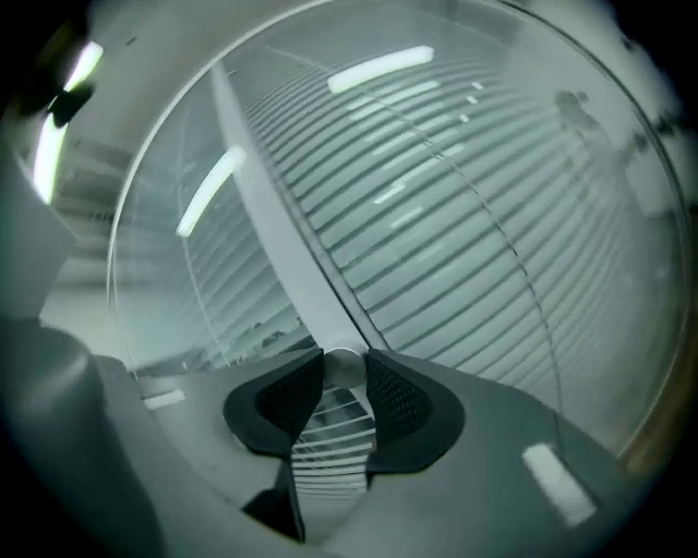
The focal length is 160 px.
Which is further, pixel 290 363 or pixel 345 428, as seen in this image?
pixel 345 428

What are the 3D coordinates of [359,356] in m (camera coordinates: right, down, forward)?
(0.006, 0.051, 0.098)

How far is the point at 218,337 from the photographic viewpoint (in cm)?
16.9

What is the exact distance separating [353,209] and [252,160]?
0.12 meters

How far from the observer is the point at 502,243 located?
0.10m

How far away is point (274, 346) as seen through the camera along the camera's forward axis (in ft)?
0.48

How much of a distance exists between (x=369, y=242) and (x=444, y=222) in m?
0.06

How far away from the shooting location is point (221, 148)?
0.543ft

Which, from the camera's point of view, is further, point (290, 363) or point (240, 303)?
point (240, 303)

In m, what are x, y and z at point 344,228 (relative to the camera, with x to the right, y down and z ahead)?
(-0.004, -0.039, 0.132)

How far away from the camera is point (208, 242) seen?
0.17 meters

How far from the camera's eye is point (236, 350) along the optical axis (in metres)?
0.16

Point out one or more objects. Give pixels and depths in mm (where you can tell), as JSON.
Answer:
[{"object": "small round grey knob", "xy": [341, 363], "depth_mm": 98}, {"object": "post", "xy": [296, 250]}]

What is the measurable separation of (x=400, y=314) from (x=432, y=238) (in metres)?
0.06

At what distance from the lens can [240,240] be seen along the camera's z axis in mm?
153

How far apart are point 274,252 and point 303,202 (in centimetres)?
5.4

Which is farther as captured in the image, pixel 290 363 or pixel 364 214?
pixel 364 214

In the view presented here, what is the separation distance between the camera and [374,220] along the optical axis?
0.415 ft
